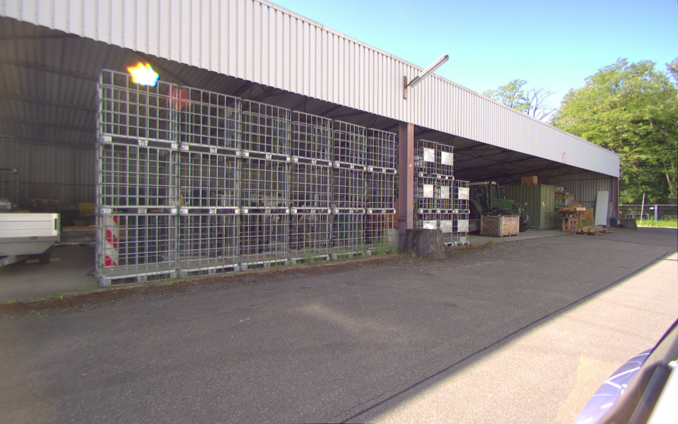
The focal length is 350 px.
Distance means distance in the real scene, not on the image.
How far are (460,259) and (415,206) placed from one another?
12.0ft

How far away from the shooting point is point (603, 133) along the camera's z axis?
141ft

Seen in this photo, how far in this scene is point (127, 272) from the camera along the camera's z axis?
20.7 ft

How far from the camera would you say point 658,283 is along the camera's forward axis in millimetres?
6904

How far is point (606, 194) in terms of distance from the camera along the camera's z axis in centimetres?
2838

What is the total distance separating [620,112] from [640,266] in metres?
32.1

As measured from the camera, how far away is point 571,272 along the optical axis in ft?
25.6

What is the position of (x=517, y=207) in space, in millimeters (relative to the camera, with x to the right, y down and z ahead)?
(10411, -13, 19938)

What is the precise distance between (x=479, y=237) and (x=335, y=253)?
9179 millimetres

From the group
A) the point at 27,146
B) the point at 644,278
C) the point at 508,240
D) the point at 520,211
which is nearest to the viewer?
the point at 644,278

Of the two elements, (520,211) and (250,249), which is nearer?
(250,249)

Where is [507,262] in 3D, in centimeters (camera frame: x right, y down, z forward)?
(447, 136, 905)

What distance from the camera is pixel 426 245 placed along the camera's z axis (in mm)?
9877

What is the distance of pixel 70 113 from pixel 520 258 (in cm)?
1638

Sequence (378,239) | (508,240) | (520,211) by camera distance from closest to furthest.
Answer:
(378,239) → (508,240) → (520,211)

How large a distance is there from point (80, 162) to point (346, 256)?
15386 millimetres

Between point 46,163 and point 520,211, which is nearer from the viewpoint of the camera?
point 46,163

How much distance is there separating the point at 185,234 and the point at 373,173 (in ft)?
16.4

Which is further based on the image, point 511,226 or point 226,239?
point 511,226

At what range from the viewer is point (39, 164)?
1616 centimetres

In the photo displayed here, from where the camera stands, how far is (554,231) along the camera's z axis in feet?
67.0

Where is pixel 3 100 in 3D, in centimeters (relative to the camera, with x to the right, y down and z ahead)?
(-1110, -348, 1177)

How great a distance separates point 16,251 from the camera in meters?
6.21
